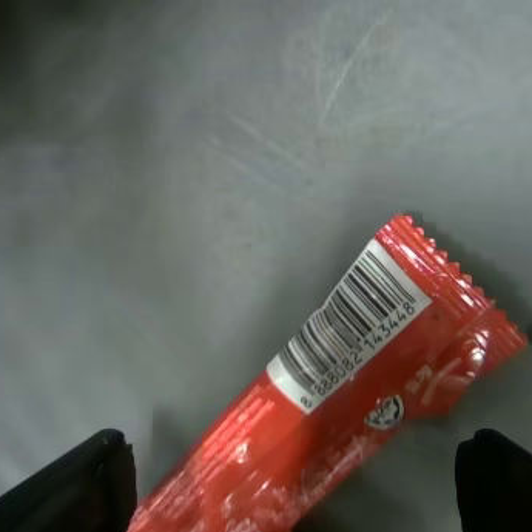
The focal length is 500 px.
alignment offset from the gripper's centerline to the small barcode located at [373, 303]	right 1.4 centimeters, up 2.8 centimeters
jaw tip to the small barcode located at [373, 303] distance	3.3 centimeters
